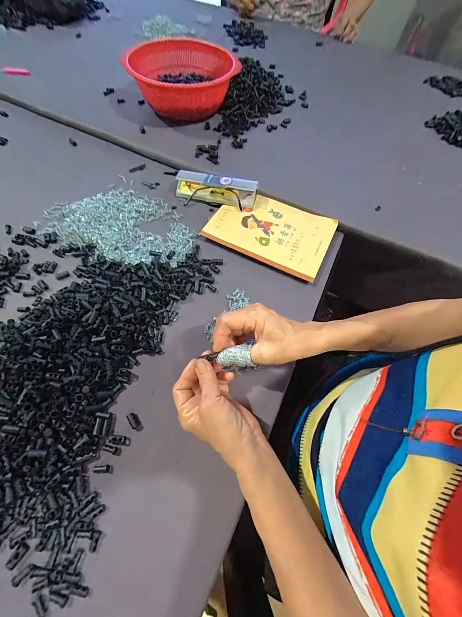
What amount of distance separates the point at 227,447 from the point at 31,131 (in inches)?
30.32

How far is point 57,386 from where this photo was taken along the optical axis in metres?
0.31

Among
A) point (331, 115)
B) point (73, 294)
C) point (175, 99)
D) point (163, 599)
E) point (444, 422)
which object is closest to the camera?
point (444, 422)

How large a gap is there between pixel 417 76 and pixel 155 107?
31.96 inches

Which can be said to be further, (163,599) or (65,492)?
(65,492)

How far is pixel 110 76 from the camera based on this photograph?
937mm

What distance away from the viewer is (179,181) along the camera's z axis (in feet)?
1.63

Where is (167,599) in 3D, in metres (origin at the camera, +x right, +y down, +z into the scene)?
(-0.060, 0.275, 0.239)

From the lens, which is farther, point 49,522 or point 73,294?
point 73,294

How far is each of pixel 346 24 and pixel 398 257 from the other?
100.9cm

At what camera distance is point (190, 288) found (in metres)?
0.40

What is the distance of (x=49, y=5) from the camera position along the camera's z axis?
2.692ft

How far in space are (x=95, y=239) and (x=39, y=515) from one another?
372 millimetres

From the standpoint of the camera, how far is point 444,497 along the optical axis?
155 mm

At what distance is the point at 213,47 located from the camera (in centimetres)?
57.3

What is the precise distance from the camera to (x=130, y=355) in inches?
13.49

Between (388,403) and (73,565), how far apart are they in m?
0.35

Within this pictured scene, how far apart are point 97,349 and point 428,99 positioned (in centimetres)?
114.3

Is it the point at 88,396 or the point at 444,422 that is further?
the point at 88,396

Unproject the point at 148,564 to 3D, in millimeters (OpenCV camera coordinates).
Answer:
(-83, 256, 253)

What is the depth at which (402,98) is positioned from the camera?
2.544 ft

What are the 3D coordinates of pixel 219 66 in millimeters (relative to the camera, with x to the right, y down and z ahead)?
(-29, -585, 610)

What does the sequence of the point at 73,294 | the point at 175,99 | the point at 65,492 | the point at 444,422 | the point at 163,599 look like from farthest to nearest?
1. the point at 175,99
2. the point at 73,294
3. the point at 65,492
4. the point at 163,599
5. the point at 444,422
